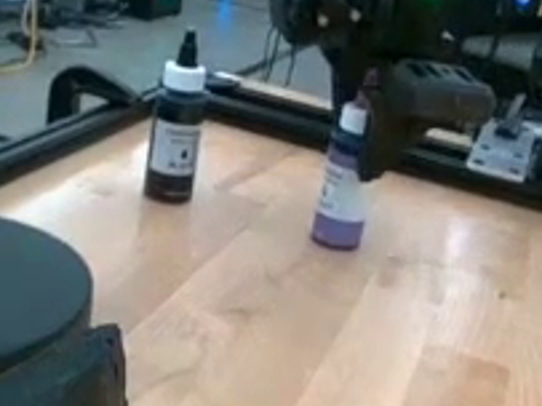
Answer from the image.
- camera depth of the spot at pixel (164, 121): 58.8 centimetres
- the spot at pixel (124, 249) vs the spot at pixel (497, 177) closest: the spot at pixel (124, 249)
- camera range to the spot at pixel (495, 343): 49.8 centimetres
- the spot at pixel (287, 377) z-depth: 43.1 centimetres
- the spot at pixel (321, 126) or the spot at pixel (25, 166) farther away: the spot at pixel (321, 126)
